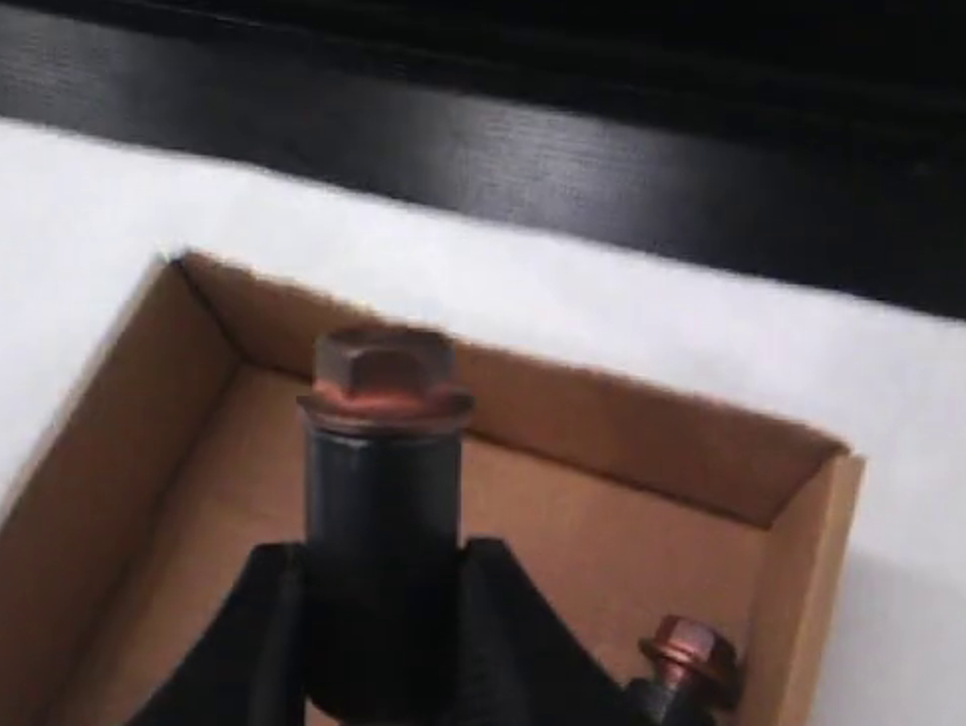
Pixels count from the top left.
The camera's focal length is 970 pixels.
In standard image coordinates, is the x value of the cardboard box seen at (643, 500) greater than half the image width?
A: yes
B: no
A
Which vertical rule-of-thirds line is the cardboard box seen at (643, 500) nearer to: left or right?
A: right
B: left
A
